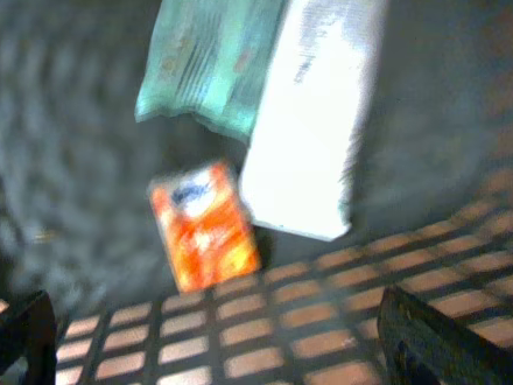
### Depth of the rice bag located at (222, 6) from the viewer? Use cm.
Estimated at 21.4 centimetres.

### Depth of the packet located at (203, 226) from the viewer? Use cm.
Estimated at 23.0 centimetres.

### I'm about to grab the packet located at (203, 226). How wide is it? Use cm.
Best guess: 5.2 centimetres.

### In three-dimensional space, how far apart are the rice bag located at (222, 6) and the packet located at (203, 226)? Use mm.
My estimate is 128 millimetres.

